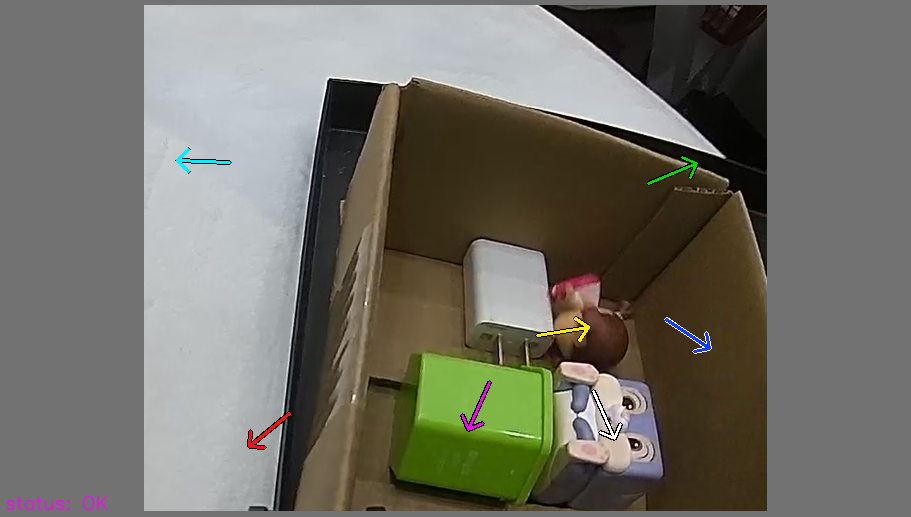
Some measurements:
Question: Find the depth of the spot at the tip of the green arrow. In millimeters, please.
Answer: around 378 mm

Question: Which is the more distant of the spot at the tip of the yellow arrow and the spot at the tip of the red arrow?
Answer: the spot at the tip of the yellow arrow

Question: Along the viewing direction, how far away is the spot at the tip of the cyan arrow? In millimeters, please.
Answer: around 304 mm

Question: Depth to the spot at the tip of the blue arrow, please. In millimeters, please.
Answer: around 250 mm

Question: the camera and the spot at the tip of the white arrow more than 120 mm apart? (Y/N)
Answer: Y

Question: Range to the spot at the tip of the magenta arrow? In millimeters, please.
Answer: around 206 mm

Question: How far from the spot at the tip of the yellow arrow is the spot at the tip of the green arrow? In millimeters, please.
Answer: around 171 mm

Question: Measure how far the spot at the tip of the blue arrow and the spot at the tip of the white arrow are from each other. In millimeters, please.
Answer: around 61 mm

